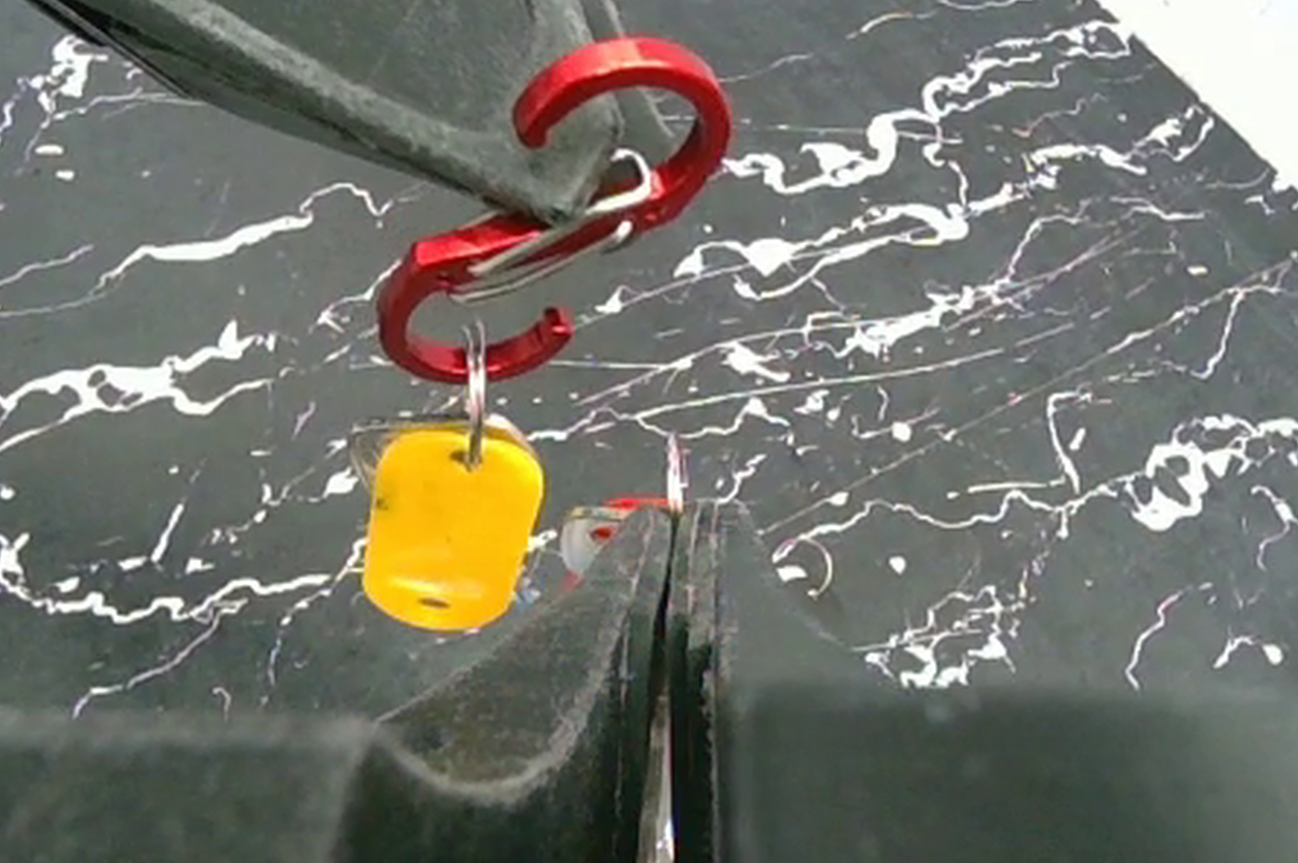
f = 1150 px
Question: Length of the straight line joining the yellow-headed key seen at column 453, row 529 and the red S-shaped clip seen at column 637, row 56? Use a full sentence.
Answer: The red S-shaped clip seen at column 637, row 56 lies at a distance from the yellow-headed key seen at column 453, row 529 of about 7 centimetres.

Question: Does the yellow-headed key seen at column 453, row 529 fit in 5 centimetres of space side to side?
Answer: Yep.

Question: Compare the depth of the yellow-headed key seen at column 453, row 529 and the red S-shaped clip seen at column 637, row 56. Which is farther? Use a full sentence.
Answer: Between the yellow-headed key seen at column 453, row 529 and the red S-shaped clip seen at column 637, row 56, the object deeper in the scene is the yellow-headed key.

